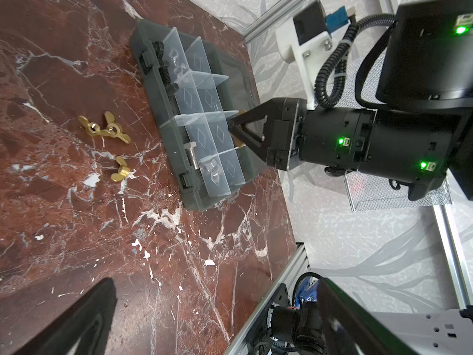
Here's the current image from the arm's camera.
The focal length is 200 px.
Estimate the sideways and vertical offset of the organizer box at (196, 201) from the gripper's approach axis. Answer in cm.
Left: 3.1 cm, down: 9.3 cm
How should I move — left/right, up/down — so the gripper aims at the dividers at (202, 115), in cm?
Left: 2.3 cm, up: 1.8 cm
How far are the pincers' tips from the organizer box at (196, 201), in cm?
23.5 cm
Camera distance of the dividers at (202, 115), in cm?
35.8 cm
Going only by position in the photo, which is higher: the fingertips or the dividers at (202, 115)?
The dividers at (202, 115)
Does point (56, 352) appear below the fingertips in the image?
Yes
